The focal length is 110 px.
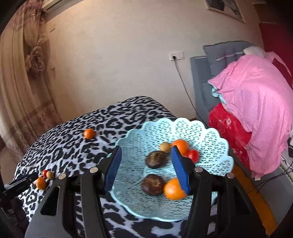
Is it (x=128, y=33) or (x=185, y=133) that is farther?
(x=128, y=33)

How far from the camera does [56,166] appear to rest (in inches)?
10.18

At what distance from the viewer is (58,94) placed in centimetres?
102.4

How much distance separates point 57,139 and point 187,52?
142.6 centimetres

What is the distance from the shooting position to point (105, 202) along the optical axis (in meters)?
0.16

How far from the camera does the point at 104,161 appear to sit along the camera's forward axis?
0.09 m

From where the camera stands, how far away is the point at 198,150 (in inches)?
8.43

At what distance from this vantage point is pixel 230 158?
0.428 feet

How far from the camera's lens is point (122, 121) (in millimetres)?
404

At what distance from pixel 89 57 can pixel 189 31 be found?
3.845 ft

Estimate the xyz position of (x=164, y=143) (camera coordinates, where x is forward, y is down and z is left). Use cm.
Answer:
(23.5, 5.0, -4.2)

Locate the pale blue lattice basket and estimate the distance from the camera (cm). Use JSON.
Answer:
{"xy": [210, 139], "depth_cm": 19.8}

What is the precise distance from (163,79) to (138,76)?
28.6 cm

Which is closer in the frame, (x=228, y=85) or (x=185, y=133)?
(x=185, y=133)

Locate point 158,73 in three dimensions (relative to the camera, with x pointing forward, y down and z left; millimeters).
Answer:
(1136, -505, -144)

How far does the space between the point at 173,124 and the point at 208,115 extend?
3.541 ft

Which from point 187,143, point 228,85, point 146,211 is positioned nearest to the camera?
point 146,211

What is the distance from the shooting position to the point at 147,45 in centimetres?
99.4
